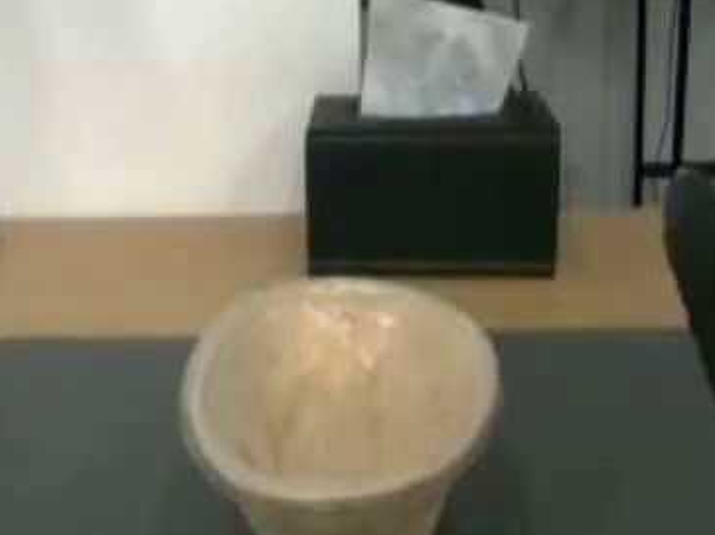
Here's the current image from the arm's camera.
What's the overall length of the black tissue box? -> around 0.193 m
